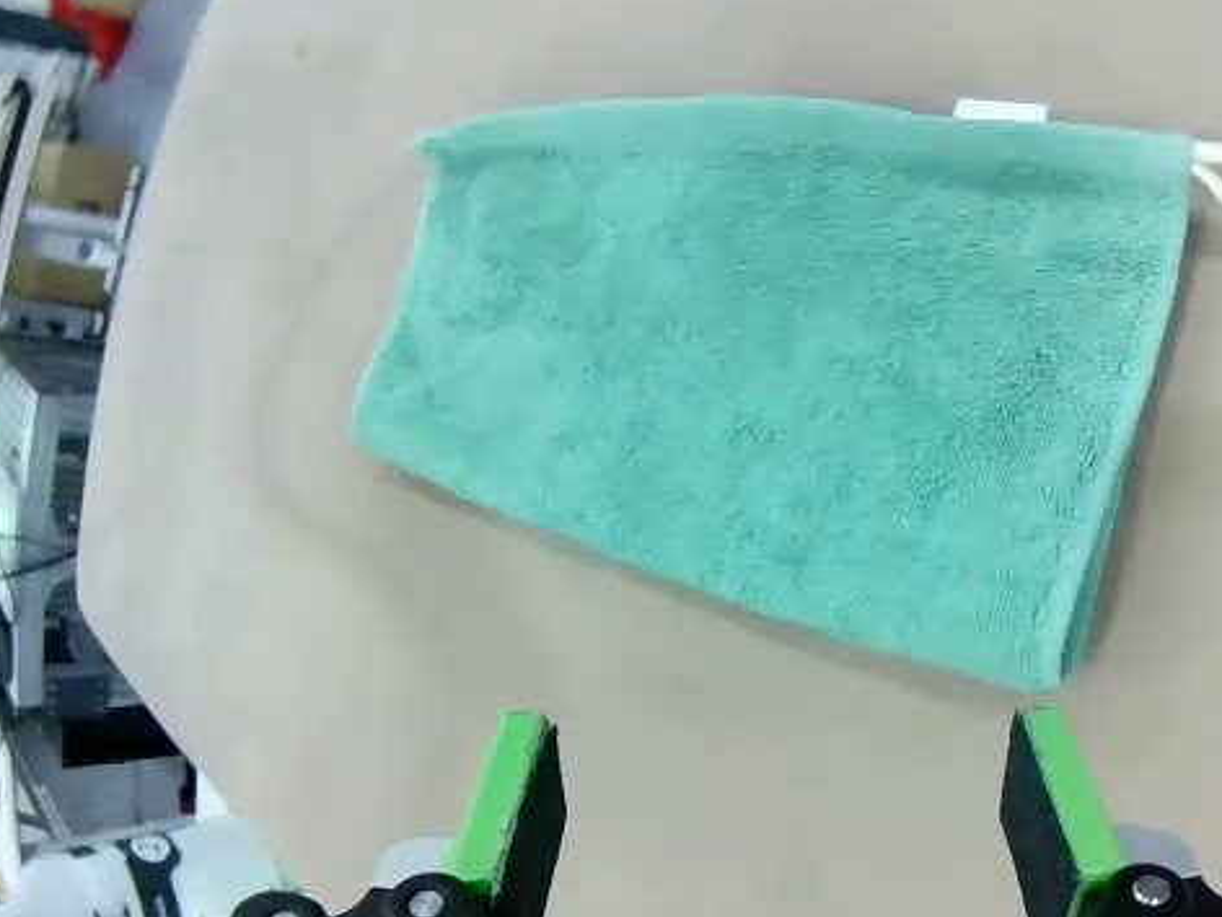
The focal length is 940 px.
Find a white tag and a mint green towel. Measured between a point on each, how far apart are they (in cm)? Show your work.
White tag: at (972, 110), depth: about 29.1 cm
Mint green towel: at (811, 356), depth: about 31.1 cm
Offset across the image: about 9.9 cm
Depth offset = 31.1 - 29.1 = 2.0 cm
Straight-line distance = sqrt(offset across the image^2 + depth offset^2) = sqrt(9.9^2 + 2.0^2) = 10.1 cm
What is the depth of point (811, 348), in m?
0.31
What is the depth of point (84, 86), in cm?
344.0
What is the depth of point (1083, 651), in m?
0.27
